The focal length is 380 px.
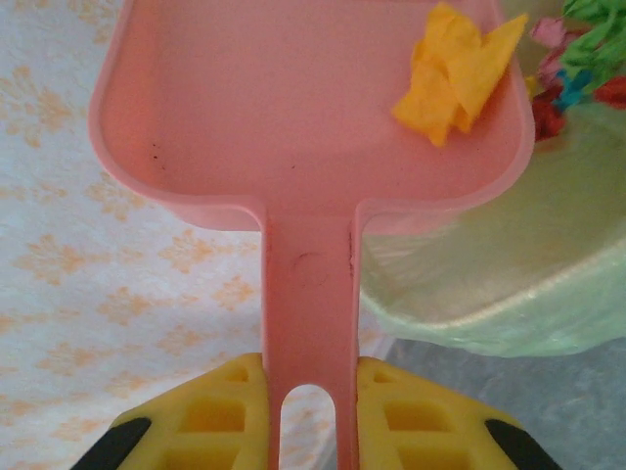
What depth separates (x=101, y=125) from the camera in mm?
112

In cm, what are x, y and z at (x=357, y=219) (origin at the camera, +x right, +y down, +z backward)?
(1.0, -0.3, -9.6)

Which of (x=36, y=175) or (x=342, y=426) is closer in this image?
(x=342, y=426)

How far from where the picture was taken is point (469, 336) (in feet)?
0.505

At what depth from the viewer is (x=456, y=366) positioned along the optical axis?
531mm

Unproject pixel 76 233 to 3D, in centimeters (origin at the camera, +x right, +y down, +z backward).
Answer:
(-21.7, 0.2, -34.3)

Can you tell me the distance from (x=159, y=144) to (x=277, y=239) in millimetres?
70

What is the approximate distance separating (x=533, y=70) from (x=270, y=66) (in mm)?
287

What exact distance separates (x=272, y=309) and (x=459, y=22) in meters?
0.119

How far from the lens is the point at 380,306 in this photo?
192 mm

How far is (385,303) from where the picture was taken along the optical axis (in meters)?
0.192

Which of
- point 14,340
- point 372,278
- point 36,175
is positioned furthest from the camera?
point 14,340

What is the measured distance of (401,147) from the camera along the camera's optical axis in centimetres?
14.1

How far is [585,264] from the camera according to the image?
0.111m

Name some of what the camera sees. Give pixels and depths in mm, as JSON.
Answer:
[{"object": "pink plastic dustpan", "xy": [293, 117], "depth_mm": 142}, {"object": "orange paper scrap", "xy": [455, 73], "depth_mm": 132}]

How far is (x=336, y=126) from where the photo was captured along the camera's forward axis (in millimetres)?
142

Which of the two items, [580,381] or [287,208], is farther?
[580,381]
